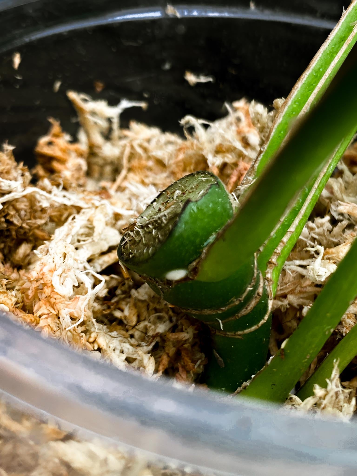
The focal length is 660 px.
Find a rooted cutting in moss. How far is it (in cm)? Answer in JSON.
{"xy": [179, 266], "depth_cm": 13.1}
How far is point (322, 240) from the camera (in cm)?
17.3
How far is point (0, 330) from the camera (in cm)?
10.7
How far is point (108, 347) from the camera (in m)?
0.154
